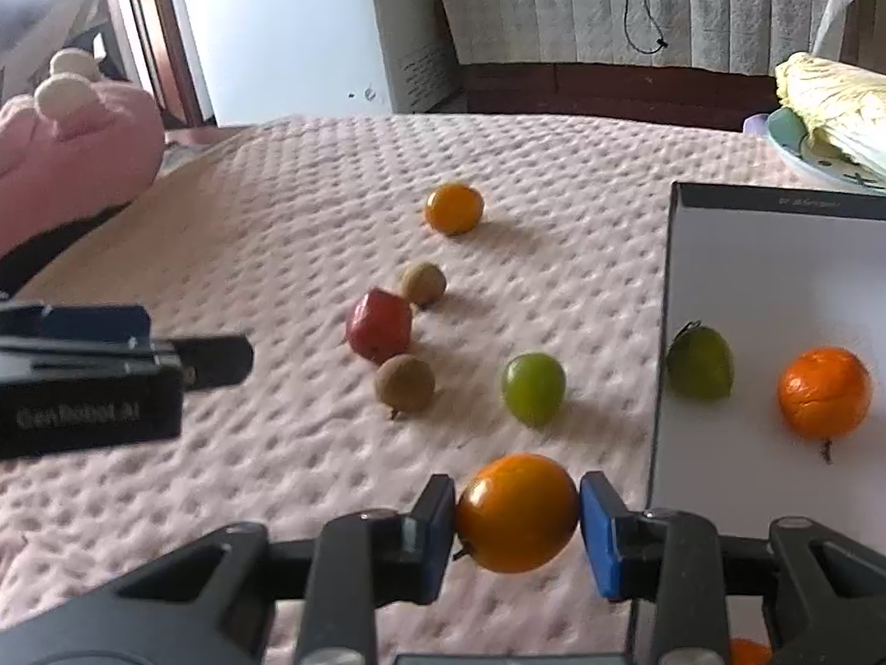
**Question:** To drag the green fruit at column 533, row 389 away from the red apple, should I pull it leftward in the picture?
**Answer:** no

**Question:** Which way does the green fruit at column 533, row 389 slide in the picture if it's pulled away from the red apple, left or right?
**Answer:** right

